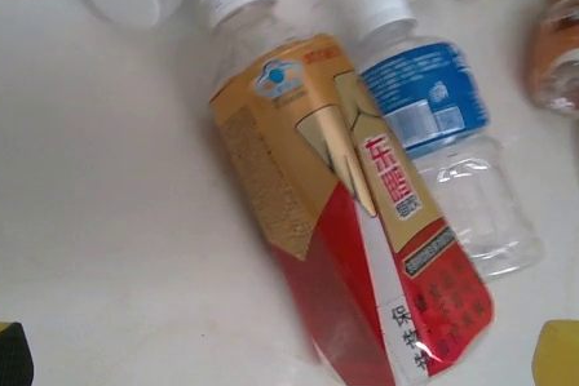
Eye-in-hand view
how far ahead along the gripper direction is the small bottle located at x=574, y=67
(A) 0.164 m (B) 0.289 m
(B) 0.289 m
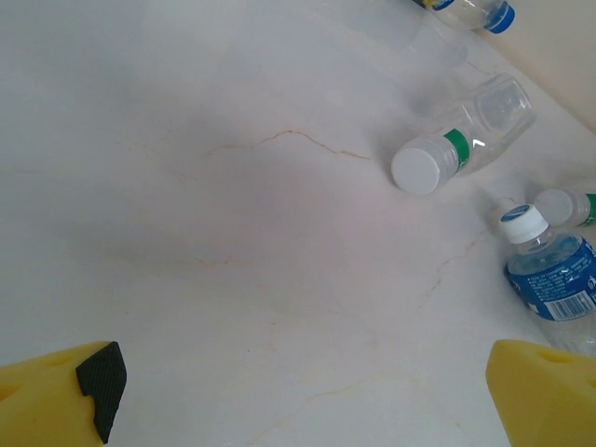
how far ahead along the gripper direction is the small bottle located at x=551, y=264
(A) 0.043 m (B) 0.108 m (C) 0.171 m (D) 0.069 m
(C) 0.171 m
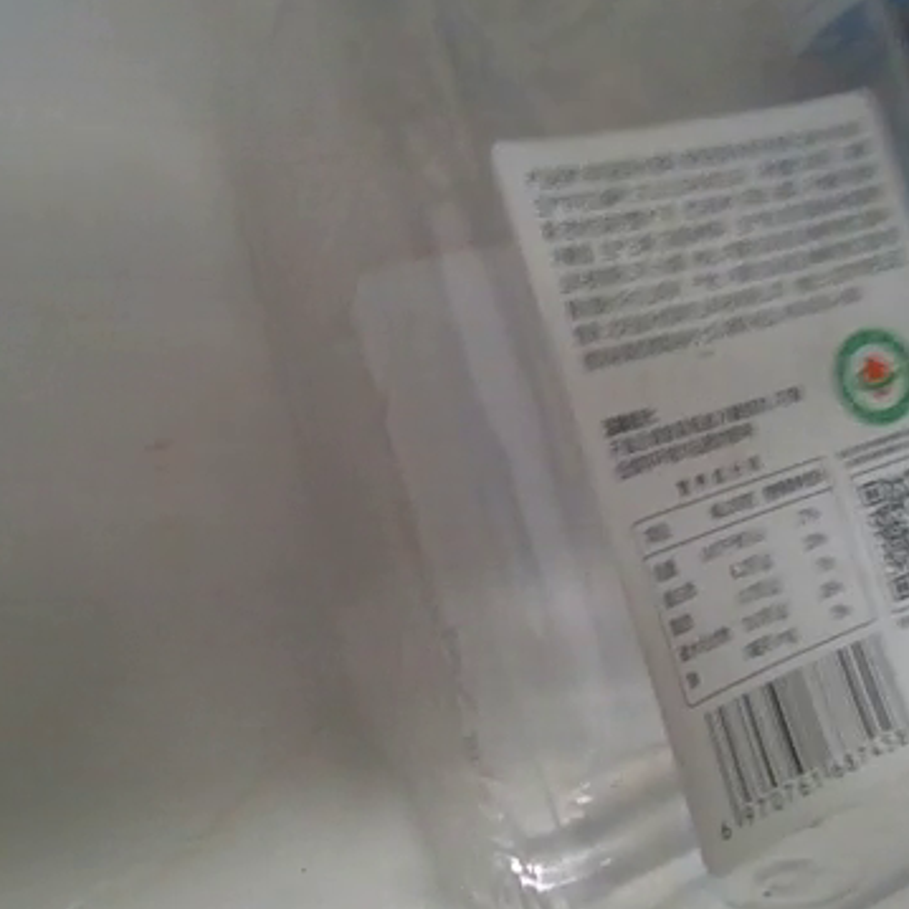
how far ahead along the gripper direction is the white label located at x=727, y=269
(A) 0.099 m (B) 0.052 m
(B) 0.052 m
